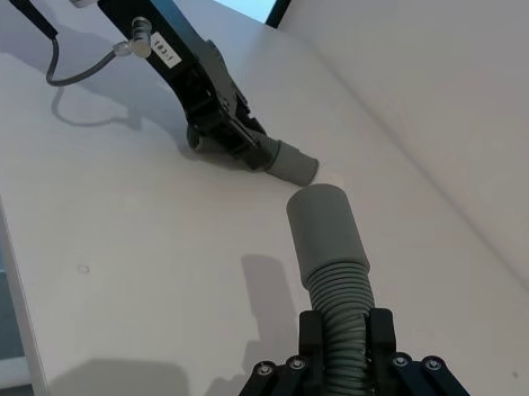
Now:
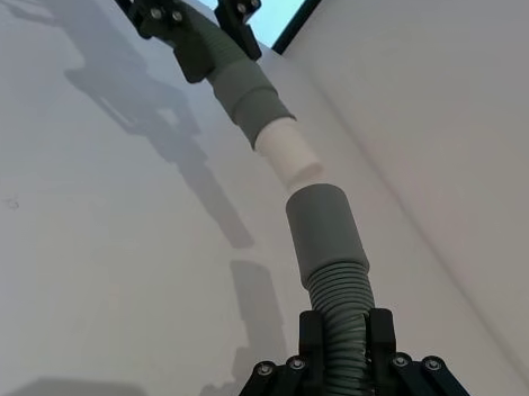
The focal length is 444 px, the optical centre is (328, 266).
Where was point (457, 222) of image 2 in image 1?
[479, 178]
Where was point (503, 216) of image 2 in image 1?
[526, 167]
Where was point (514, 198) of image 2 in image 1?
out of view
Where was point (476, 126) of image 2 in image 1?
[488, 76]
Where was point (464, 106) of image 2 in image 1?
[472, 56]
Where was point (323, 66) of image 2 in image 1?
[318, 31]
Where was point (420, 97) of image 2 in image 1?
[425, 52]
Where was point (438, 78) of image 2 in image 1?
[441, 29]
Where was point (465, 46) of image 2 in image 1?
out of view
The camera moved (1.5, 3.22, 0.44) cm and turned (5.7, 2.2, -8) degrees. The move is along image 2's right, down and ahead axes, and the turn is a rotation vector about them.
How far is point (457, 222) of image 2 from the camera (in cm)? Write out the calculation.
In image 1: (479, 178)
Lens distortion: small
With the camera's turn undone = (479, 178) rotated by (-5.7, -2.2, 8) degrees = (466, 244)
Parallax in y = 244 − 222 = 22 px
Pixels from centre = 244 − 266 = -22 px
Depth = (focal length × move down − pixels from centre × move ahead) ÷ parallax = (444 × 3.22 − (-22) × 0.44) ÷ 22 = (1429.68 − (-9.68)) ÷ 22 = 1439.36 ÷ 22 = 65.4 cm
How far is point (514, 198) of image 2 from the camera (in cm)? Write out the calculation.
In image 1: out of view, so can't triangulate
Estimated depth ≈ 60.6 cm
